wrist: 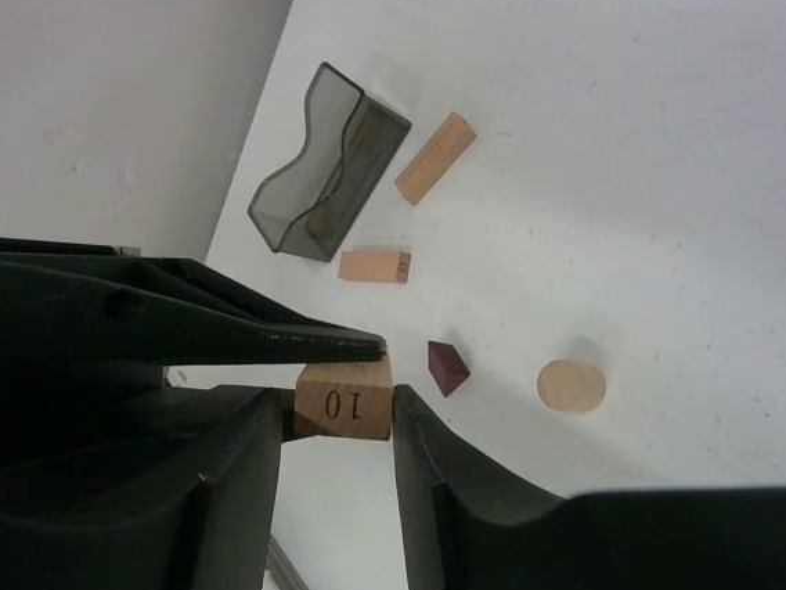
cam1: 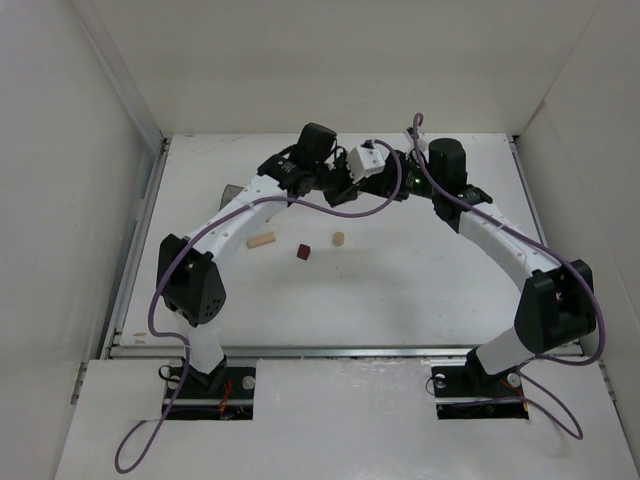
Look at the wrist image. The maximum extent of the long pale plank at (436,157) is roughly 0.078 meters.
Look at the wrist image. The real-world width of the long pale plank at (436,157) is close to 0.027 meters.
